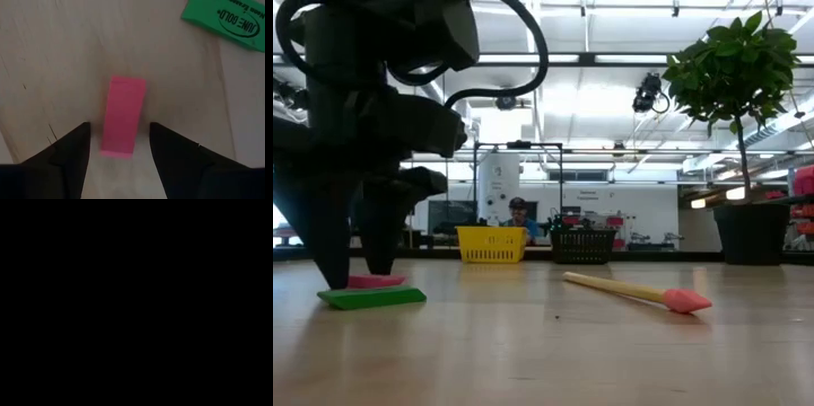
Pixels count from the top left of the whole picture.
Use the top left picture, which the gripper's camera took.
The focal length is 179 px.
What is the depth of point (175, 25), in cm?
9.8
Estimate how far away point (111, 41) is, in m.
0.099
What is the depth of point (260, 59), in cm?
10.2
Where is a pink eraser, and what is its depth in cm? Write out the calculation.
Pixel: (122, 116)
Edge pixels: (117, 156), (129, 77)
Span in pixels = sqrt((129 - 117)^2 + (156 - 77)^2) = 80 px
Real span: about 4.8 cm
Depth = focal length * real span / span in pixels = 179 * 4.8 / 80 = 10.7 cm
